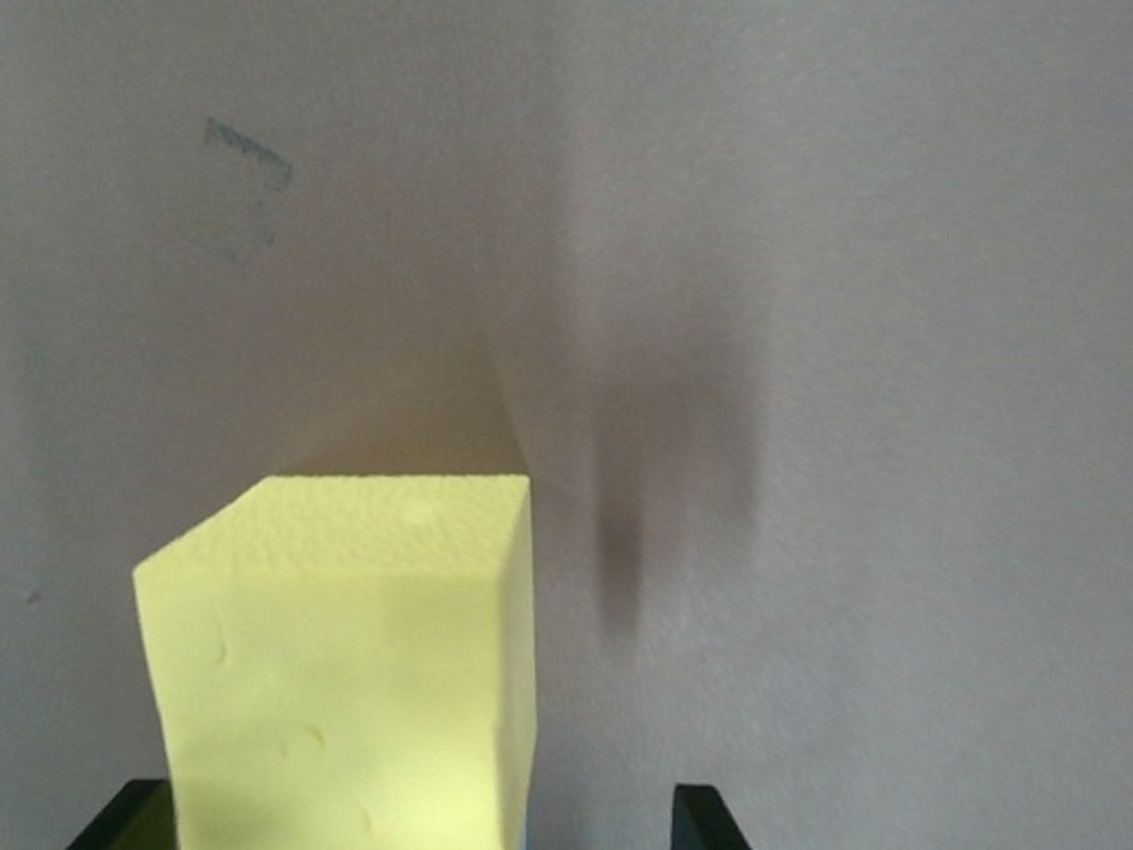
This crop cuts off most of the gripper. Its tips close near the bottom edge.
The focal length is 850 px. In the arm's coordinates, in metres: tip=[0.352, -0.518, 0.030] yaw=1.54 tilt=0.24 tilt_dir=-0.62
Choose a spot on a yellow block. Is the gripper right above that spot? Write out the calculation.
Yellow block: at (350, 702)
Spot straight below the gripper: (423, 832)
Gap right in the picture ~ -0.006 m
Gap up in the picture ~ 0.039 m
Picture right, in the arm's axes = (cos(yaw), sin(yaw)) = (cos(1.54), sin(1.54)) = (0.031, 1.000)
Picture up, in the arm's axes = (-sin(yaw), cos(yaw)) = (-1.000, 0.031)
Move = gap right * picture right + gap up * picture up = -0.006 * (0.031, 1.000) + 0.039 * (-1.000, 0.031) = (-0.039, -0.005) m
Target = tip + move = (0.352, -0.518) + (-0.039, -0.005) = (0.313, -0.523) m
Length of the move = sqrt((-0.039)**2 + (-0.005)**2) = 0.039 m
Lined up (within 0.02 m)? 0.039 >= 0.02, so no
